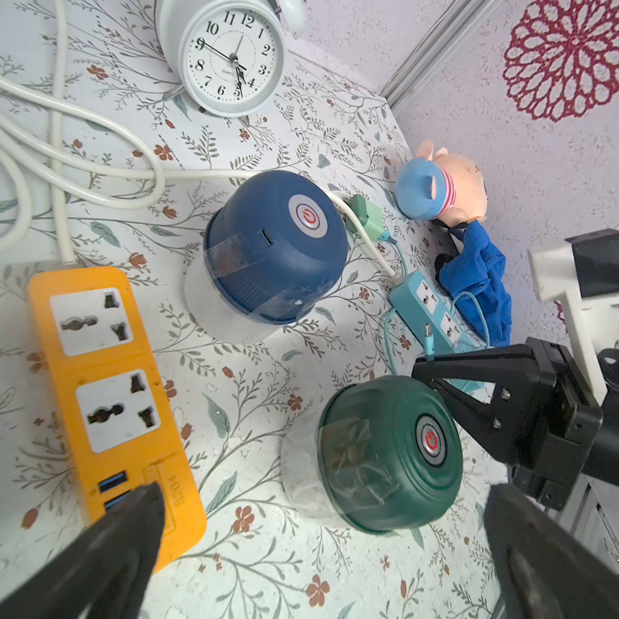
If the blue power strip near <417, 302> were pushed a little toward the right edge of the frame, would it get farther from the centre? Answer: Yes
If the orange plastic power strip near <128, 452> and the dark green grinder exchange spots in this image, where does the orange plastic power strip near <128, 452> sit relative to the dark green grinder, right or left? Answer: Right
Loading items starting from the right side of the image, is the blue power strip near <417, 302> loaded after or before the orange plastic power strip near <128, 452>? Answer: Before
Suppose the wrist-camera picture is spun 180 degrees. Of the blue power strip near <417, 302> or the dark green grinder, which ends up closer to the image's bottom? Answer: The blue power strip
